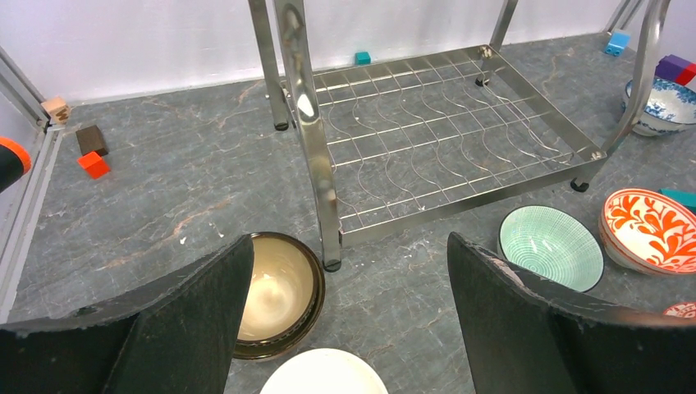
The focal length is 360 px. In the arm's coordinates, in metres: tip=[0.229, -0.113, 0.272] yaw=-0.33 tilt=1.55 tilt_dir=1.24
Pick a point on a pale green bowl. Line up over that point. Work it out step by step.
Pale green bowl: at (547, 242)
Going straight down, the gripper lands at: (346, 366)
Offset right in the image ~ 0.244 m
Offset up in the image ~ 0.145 m
Image right, in the arm's axes = (cos(yaw), sin(yaw)) = (cos(-0.33), sin(-0.33)) = (0.946, -0.324)
Image up, in the arm's axes = (-sin(yaw), cos(yaw)) = (0.324, 0.946)
Move = offset right * image right + offset up * image up = 0.244 * (0.946, -0.324) + 0.145 * (0.324, 0.946) = (0.278, 0.058) m
Target = tip + move = (0.229, -0.113) + (0.278, 0.058) = (0.507, -0.055) m
Distance to move = sqrt(0.278**2 + 0.058**2) = 0.284 m
Lined up before moving (within 0.02 m)? 0.284 >= 0.02, so no
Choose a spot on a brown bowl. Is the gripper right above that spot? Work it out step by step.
Brown bowl: at (288, 285)
Going straight down, the gripper lands at: (346, 366)
Offset right in the image ~ -0.062 m
Offset up in the image ~ 0.086 m
Image right, in the arm's axes = (cos(yaw), sin(yaw)) = (cos(-0.33), sin(-0.33)) = (0.946, -0.324)
Image up, in the arm's axes = (-sin(yaw), cos(yaw)) = (0.324, 0.946)
Move = offset right * image right + offset up * image up = -0.062 * (0.946, -0.324) + 0.086 * (0.324, 0.946) = (-0.031, 0.101) m
Target = tip + move = (0.229, -0.113) + (-0.031, 0.101) = (0.198, -0.012) m
Distance to move = sqrt((-0.031)**2 + 0.101**2) = 0.106 m
Lined up (within 0.02 m)? 0.106 >= 0.02, so no
